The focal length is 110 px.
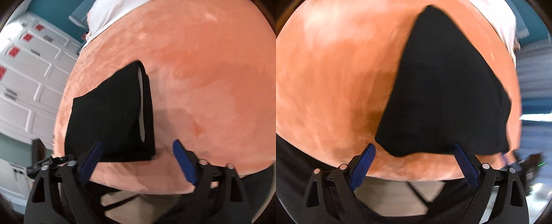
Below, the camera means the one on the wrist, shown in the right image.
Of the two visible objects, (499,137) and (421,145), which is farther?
(499,137)

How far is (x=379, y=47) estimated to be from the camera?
106 millimetres

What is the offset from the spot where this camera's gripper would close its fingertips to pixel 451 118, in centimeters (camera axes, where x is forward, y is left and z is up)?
(0.7, -5.1, 3.1)

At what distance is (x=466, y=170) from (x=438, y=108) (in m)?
0.08

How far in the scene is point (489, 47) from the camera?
8.86 inches

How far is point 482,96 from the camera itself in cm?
16.2

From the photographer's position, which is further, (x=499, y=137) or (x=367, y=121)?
(x=499, y=137)

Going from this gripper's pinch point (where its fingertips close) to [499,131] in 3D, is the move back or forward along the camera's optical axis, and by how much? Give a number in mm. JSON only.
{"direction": "forward", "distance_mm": 58}

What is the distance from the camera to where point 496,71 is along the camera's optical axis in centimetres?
21.7

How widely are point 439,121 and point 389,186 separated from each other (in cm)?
77.5

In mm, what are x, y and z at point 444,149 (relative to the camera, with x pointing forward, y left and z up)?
(136, -42, -46)

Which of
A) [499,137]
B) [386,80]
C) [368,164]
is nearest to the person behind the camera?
[368,164]

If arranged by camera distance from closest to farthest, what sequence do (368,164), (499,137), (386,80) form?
1. (368,164)
2. (386,80)
3. (499,137)

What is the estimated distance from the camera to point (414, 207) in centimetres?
74.1

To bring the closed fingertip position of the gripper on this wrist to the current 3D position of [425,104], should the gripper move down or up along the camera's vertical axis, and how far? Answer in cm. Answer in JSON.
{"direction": "up", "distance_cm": 4.9}

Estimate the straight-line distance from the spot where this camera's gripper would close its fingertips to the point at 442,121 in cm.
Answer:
4.7

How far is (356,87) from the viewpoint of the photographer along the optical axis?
106mm

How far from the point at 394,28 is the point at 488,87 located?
19.6 centimetres

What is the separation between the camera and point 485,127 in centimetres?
16.7

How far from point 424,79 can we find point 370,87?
0.07 meters

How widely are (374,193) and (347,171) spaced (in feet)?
2.65

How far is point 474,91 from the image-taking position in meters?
0.15

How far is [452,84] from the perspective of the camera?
5.43 inches

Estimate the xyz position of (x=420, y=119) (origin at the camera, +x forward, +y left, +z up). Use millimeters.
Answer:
(124, -7, -4)

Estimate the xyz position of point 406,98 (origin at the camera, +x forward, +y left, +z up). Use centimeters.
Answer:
(12.0, 0.9, 2.0)

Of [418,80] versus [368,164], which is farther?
[418,80]
